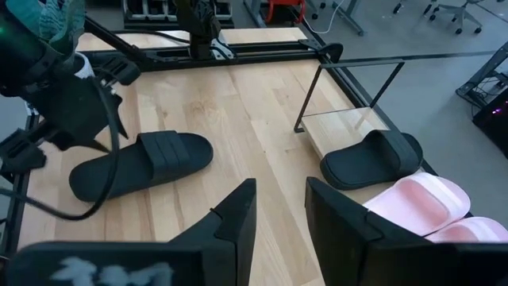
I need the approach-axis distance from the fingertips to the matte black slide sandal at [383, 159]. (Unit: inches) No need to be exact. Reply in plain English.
Moving straight along its axis, the tool tip reaches the level of the matte black slide sandal at [383, 159] after 14 in.
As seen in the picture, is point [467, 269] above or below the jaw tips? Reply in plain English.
Point [467, 269] appears below the jaw tips in the picture.
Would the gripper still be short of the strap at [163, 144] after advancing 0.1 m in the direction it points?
yes
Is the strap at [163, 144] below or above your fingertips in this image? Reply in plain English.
The strap at [163, 144] appears above the fingertips in the image.
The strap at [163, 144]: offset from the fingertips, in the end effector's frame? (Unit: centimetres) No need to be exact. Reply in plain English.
In the end effector's frame, the offset from the fingertips to the strap at [163, 144] is 17 cm left, 10 cm down and 33 cm forward.
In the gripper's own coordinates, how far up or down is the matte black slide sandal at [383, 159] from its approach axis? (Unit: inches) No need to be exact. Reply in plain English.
The up/down offset of the matte black slide sandal at [383, 159] from the tool axis, in the gripper's frame, is 5 in down.
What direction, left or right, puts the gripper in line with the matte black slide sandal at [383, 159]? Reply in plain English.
Relative to the end effector, the matte black slide sandal at [383, 159] falls on the right.
